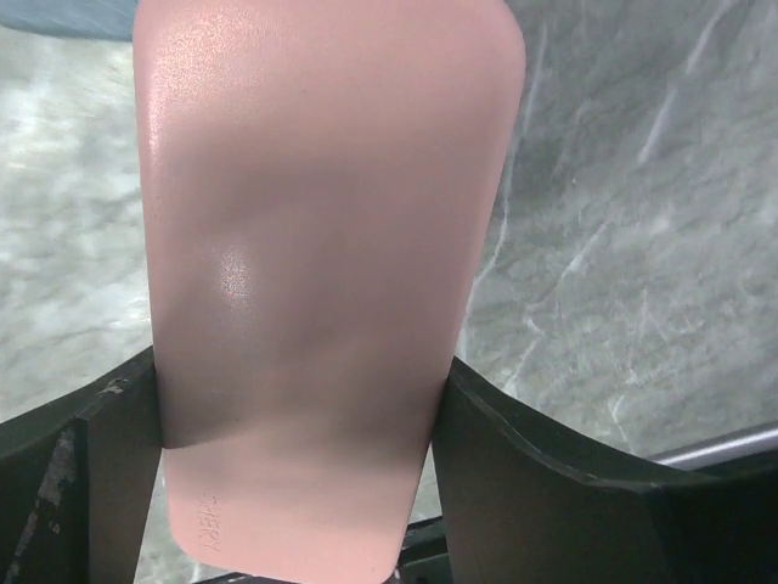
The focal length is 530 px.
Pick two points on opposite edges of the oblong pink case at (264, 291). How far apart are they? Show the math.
True size ≈ 6.6 cm
Endpoints: (151, 291), (469, 291)
Size in the image = 469 - 151 = 318 px
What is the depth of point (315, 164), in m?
0.095
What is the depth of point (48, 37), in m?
0.169
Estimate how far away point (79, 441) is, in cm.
8.8
